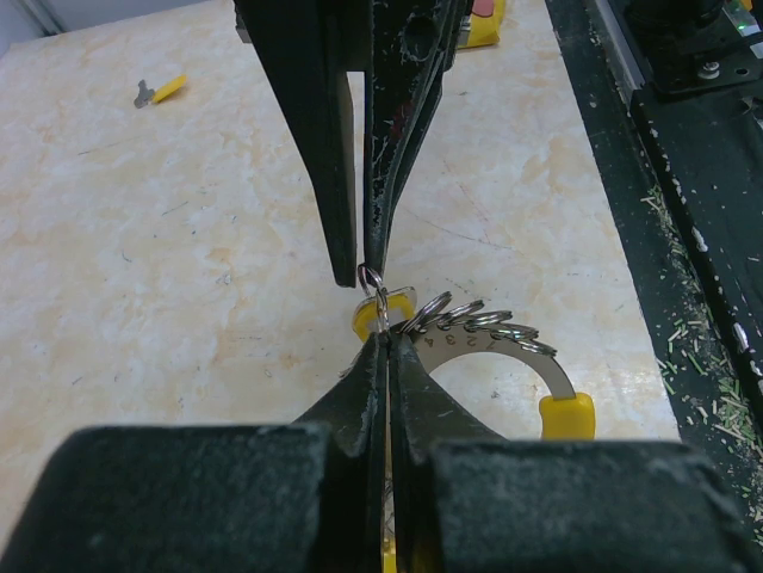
Prompt: If I'm looking through this camera, how far away is the yellow tag at [568, 418]?
a. 0.102 meters
b. 0.156 meters
Response: b

Prompt: How far are the tips of the gripper jaws from the yellow-tagged key at [401, 301]?
a. 0.020 meters
b. 0.114 meters
c. 0.063 meters
d. 0.035 meters
Response: a

Prompt: The gripper needs to line up with the yellow tag at [568, 418]; what side-to-side move does that take?
a. right: 0.060 meters
b. left: 0.060 meters
Response: a

